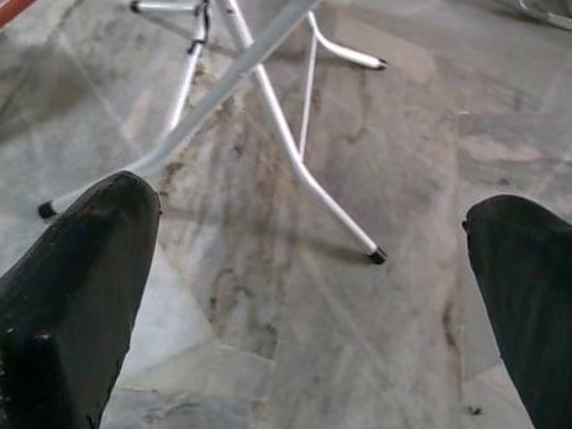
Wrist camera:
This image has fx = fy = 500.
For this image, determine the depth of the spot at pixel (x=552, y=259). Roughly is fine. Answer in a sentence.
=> The scene depth at the spot at pixel (x=552, y=259) is 8 cm.
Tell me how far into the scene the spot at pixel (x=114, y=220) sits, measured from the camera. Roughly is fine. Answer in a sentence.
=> The spot at pixel (x=114, y=220) lies at roughly 8 cm from the camera.
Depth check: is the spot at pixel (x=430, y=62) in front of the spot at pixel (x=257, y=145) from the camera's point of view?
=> No
